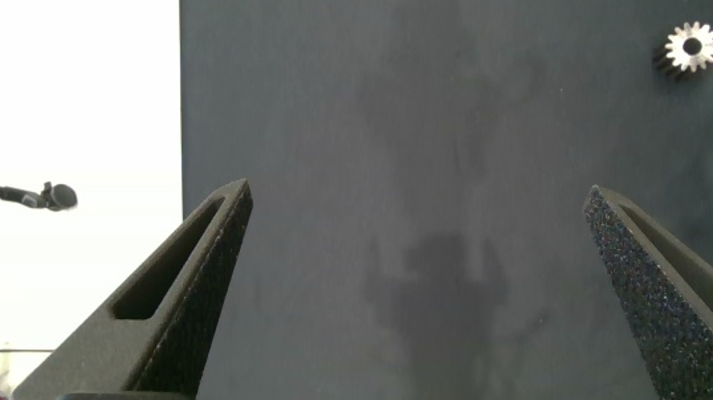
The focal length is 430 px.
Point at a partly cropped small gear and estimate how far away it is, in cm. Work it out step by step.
Pixel: (691, 50)
Opposite edges: (668, 36), (706, 64)
Apparent span = √((706 - 668)² + (64 - 36)²) = 47 px
Physical span ≈ 4.0 cm
Distance = focal length · physical span / apparent span = 430 · 4.0 / 47 = 36.6 cm
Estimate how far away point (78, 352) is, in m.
0.069
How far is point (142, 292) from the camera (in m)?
0.083
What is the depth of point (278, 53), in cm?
43.8
